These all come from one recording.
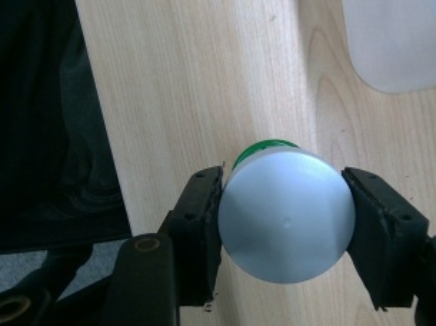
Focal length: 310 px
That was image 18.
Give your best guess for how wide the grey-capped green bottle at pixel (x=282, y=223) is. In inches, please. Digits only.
1.5
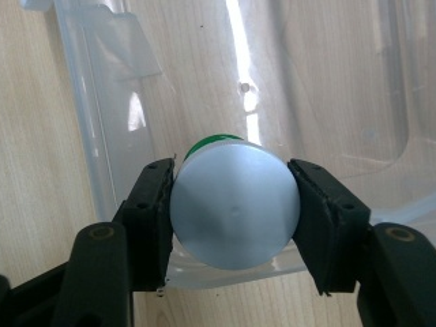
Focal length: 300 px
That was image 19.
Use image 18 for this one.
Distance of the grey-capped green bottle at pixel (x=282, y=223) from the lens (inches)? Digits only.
3.4
